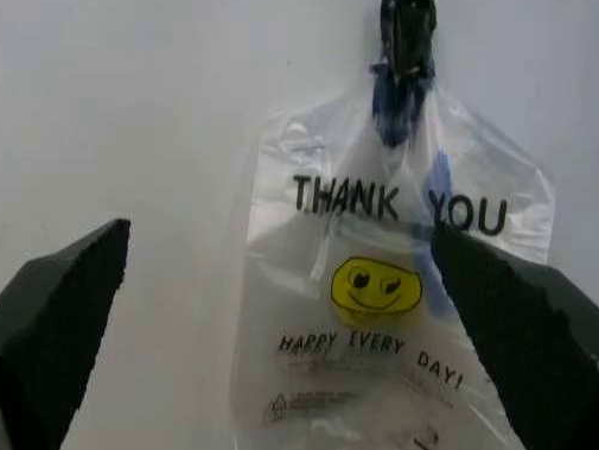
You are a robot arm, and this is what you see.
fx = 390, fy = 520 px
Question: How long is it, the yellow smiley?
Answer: 10.1 cm

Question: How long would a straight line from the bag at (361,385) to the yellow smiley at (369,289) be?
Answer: 9.2 cm

